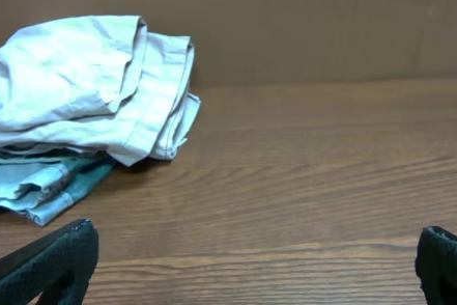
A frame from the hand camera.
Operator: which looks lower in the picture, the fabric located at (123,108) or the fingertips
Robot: the fingertips
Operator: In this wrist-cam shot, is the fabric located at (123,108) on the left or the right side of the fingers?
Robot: left
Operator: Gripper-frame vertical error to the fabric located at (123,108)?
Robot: down: 3.3 inches
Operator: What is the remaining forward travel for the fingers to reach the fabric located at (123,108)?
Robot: 10.9 inches
